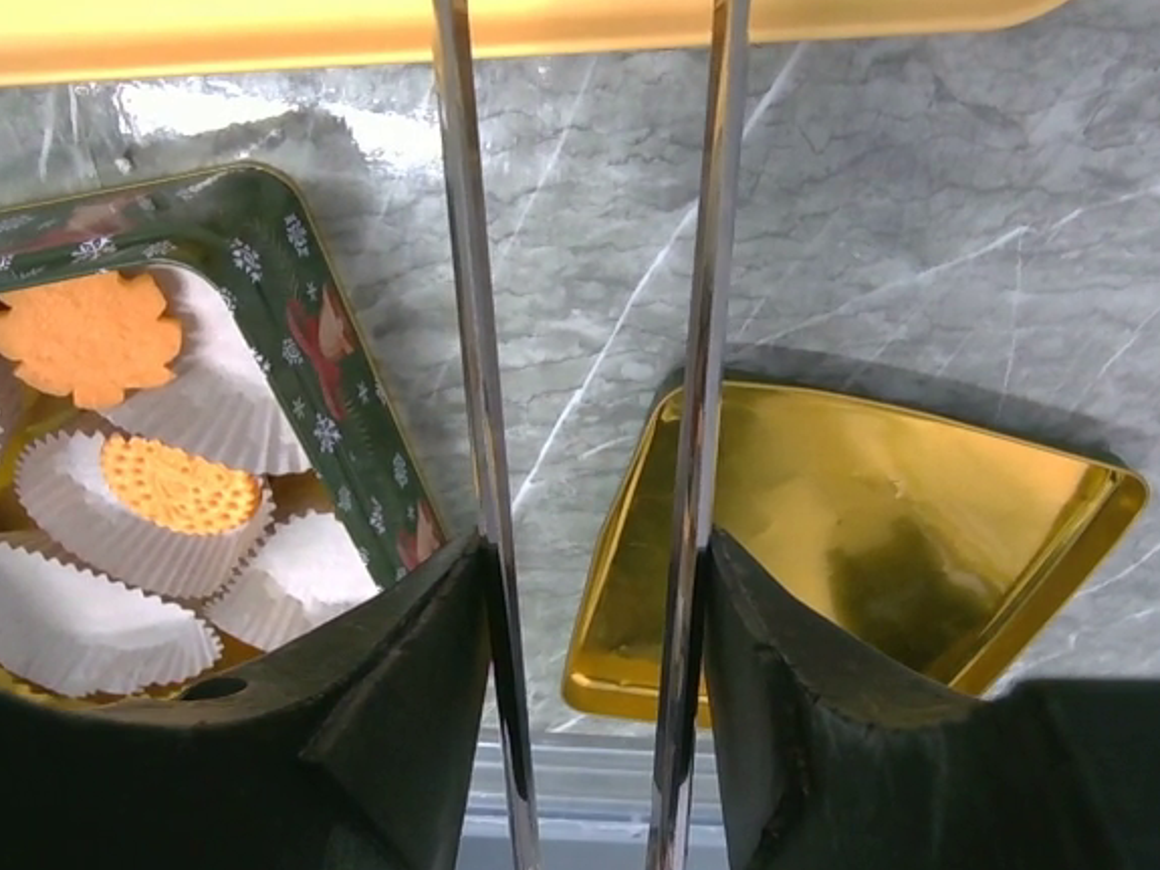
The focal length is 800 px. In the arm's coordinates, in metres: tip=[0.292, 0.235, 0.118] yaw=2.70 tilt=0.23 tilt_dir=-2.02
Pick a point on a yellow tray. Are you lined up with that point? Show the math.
Yellow tray: at (47, 23)
Where the gripper would land: (609, 294)
Error right in the image ≈ -0.130 m
Error up in the image ≈ 0.074 m
Image right, in the arm's axes = (cos(yaw), sin(yaw)) = (cos(2.70), sin(2.70)) = (-0.904, 0.427)
Image up, in the arm's axes = (-sin(yaw), cos(yaw)) = (-0.427, -0.904)
Move = error right · image right + error up · image up = -0.130 · (-0.904, 0.427) + 0.074 · (-0.427, -0.904) = (0.086, -0.122) m
New position = tip + move = (0.292, 0.235) + (0.086, -0.122) = (0.378, 0.113) m
Length of the move = √(0.086² + (-0.122)²) = 0.149 m
Lined up (within 0.02 m)? 0.149 ≥ 0.02, so no
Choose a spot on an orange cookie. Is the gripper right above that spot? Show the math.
Orange cookie: at (91, 340)
Where the gripper would land: (609, 294)
Error right in the image ≈ -0.141 m
Error up in the image ≈ 0.000 m
Image right, in the arm's axes = (cos(yaw), sin(yaw)) = (cos(2.70), sin(2.70)) = (-0.904, 0.427)
Image up, in the arm's axes = (-sin(yaw), cos(yaw)) = (-0.427, -0.904)
Move = error right · image right + error up · image up = -0.141 · (-0.904, 0.427) + 0.000 · (-0.427, -0.904) = (0.127, -0.060) m
New position = tip + move = (0.292, 0.235) + (0.127, -0.060) = (0.419, 0.175) m
Length of the move = √(0.127² + (-0.060)²) = 0.140 m
Lined up (within 0.02 m)? 0.140 ≥ 0.02, so no
